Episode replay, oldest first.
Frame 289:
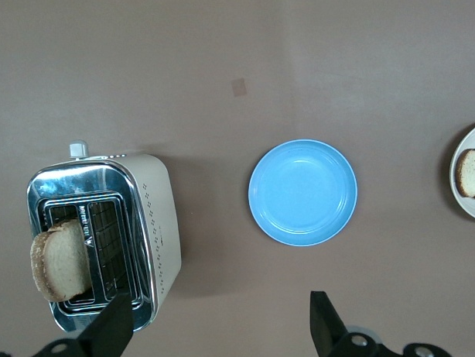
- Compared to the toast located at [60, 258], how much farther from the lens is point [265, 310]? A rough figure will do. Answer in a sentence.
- Along the optical axis, point [265, 310] is offset behind the toast located at [60, 258] by 218 millimetres.
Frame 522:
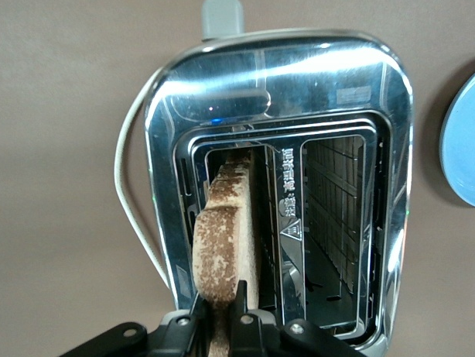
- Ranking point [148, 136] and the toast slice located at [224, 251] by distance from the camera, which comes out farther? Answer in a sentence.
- Given point [148, 136] and the toast slice located at [224, 251], the farther one from the lens is point [148, 136].
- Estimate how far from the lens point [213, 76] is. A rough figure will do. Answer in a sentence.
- From where the picture was taken, point [213, 76] is about 149 millimetres away.
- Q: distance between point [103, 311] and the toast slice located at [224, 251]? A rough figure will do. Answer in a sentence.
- The real-world distance between point [103, 311] and the toast slice located at [224, 251] is approximately 337 millimetres.
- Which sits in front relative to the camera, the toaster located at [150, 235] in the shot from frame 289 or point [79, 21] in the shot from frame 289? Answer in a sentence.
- Checking the toaster located at [150, 235] in the shot from frame 289 against point [79, 21] in the shot from frame 289, the one with less depth is the toaster located at [150, 235] in the shot from frame 289.
